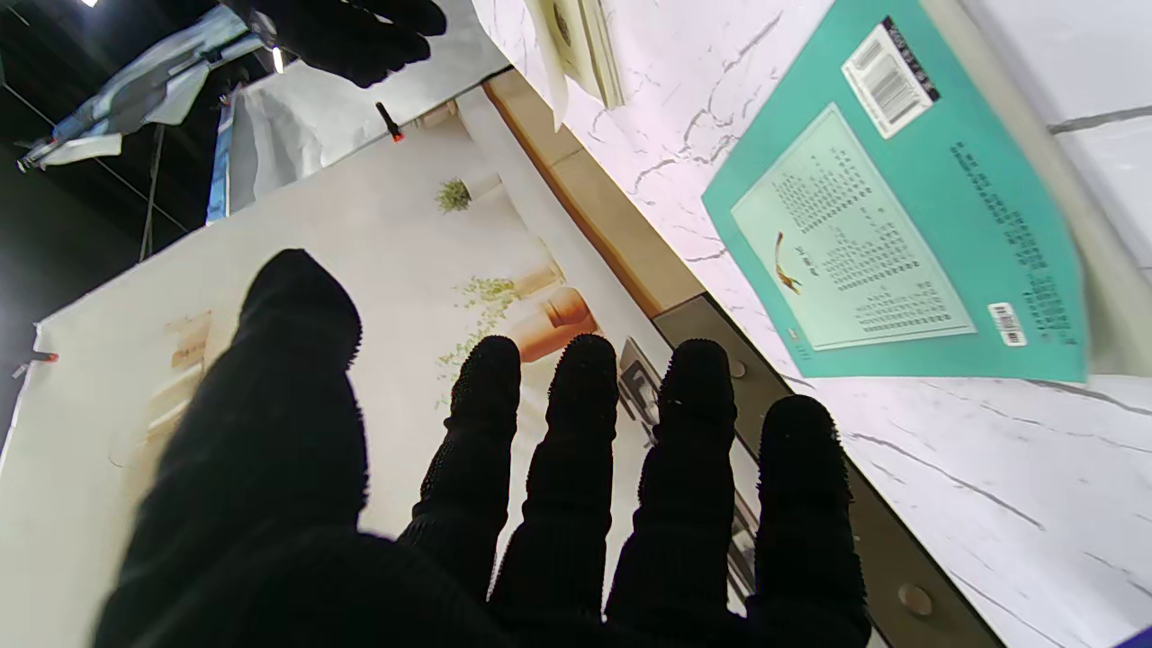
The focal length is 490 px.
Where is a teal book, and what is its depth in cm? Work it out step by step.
Location: (900, 216)
Edge pixels: (792, 64), (981, 376)
Size in pixels = √((981 − 792)² + (376 − 64)²) = 365 px
Real size ≈ 14.0 cm
Depth = focal length × real size ÷ size in pixels = 490 × 14.0 ÷ 365 = 18.8 cm
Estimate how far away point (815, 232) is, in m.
0.23
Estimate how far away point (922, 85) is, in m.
0.15
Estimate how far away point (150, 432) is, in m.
0.83
